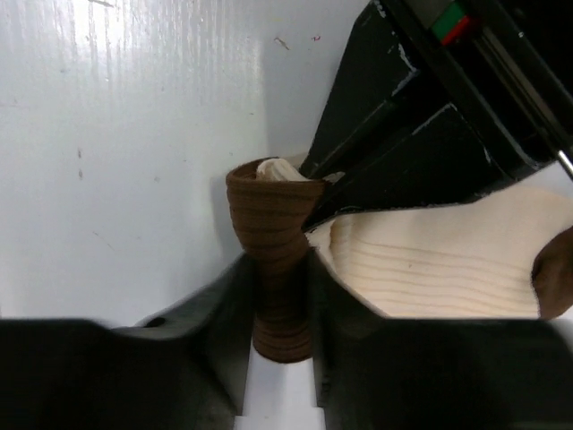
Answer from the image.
### quick one: does the brown cuff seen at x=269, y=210 move right or left to get to the ribbed cream fabric sock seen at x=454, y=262?
Right

### Would the fingertips overshoot the level of the ribbed cream fabric sock were the gripper moved 3 cm forward along its axis? Yes or no?
Yes

